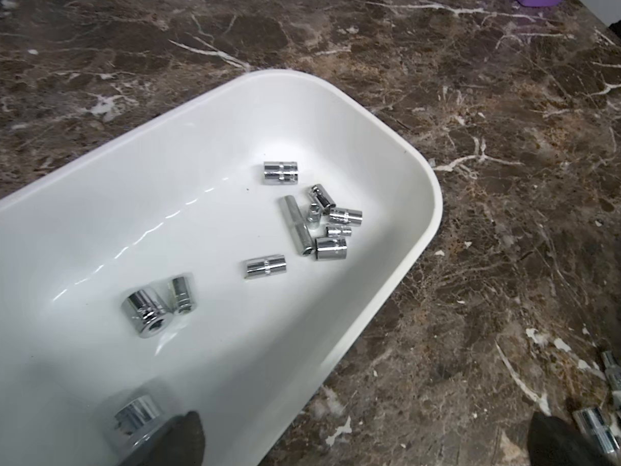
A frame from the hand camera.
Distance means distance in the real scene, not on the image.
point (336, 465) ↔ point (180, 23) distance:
40 cm
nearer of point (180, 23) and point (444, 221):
point (444, 221)
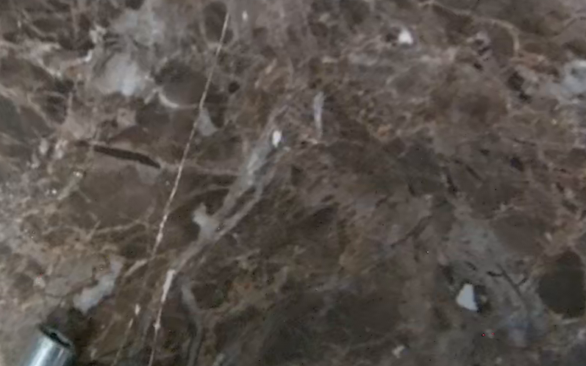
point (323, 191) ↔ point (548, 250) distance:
7 cm
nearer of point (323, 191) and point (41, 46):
point (41, 46)
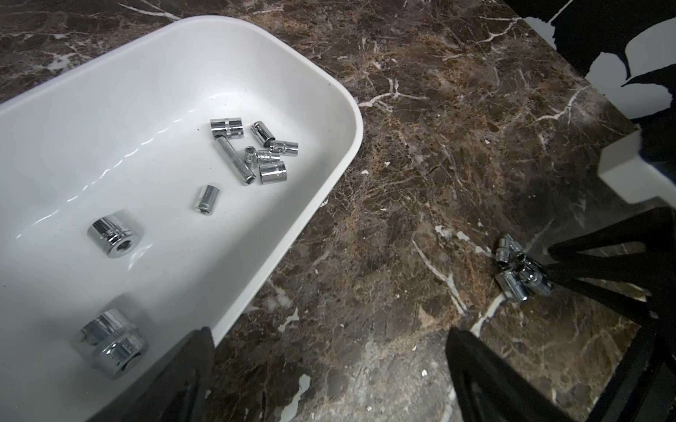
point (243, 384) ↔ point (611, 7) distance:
76 cm
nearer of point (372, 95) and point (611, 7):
point (372, 95)
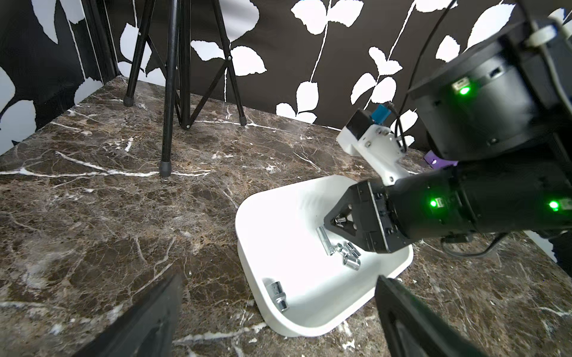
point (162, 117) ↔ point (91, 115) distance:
12 cm
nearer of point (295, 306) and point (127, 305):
point (127, 305)
